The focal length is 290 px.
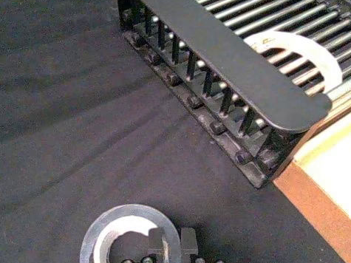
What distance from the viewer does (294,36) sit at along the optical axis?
28.4cm

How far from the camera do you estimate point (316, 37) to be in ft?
0.981

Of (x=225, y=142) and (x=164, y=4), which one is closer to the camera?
(x=164, y=4)

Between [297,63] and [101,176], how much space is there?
203 millimetres

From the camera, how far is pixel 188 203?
0.209 metres

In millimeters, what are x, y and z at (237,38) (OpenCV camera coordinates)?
(37, -56, 181)

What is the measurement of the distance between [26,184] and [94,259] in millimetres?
87

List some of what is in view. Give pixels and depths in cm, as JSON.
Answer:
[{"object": "silver tape", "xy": [97, 240], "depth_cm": 17.4}]

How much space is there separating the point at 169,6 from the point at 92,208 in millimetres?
151

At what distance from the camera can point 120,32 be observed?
0.317 meters

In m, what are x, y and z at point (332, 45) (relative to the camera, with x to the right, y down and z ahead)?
(0.152, -0.083, 0.294)

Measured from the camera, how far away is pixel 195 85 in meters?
0.247

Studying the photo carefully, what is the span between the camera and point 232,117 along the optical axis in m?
0.236

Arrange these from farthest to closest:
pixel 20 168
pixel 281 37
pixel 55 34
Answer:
pixel 55 34
pixel 281 37
pixel 20 168

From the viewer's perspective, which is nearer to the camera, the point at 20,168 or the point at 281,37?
the point at 20,168

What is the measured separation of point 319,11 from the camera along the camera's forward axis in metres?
0.331

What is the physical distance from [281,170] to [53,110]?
193mm

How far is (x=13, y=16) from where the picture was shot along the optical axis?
1.082 ft
